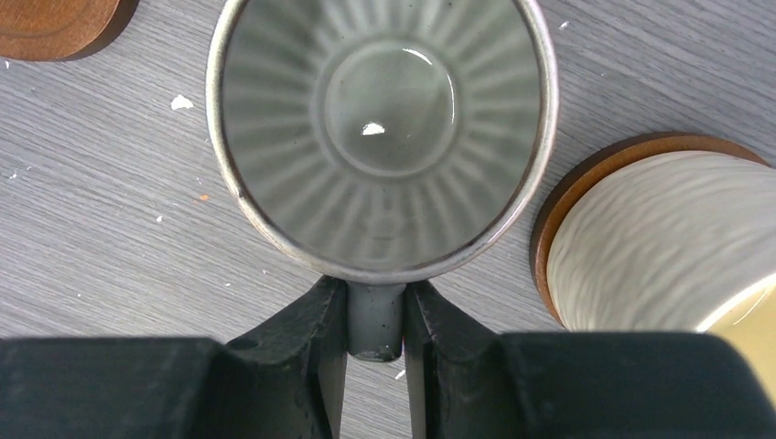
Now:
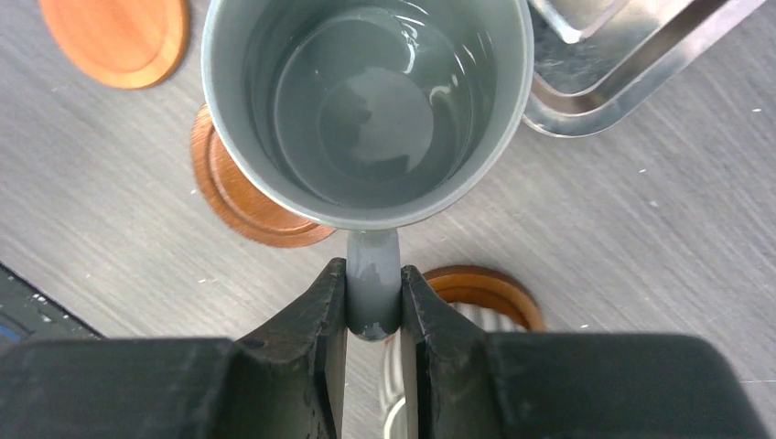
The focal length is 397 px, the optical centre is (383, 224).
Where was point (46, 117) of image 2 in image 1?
out of view
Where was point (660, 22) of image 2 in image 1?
out of view
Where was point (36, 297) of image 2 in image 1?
out of view
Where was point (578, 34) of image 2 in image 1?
out of view
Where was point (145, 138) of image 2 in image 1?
out of view
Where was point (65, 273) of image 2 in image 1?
out of view
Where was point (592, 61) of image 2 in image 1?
out of view
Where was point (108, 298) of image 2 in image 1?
out of view
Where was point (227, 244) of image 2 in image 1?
[16, 99]
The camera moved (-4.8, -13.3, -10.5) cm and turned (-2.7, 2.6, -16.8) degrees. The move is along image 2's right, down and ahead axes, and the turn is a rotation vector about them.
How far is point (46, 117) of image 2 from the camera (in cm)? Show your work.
Same point in image 1: out of view, so can't triangulate
Estimated depth ~ 26.5 cm
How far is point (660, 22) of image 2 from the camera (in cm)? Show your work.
Same point in image 1: out of view, so can't triangulate
Estimated depth ~ 19.3 cm
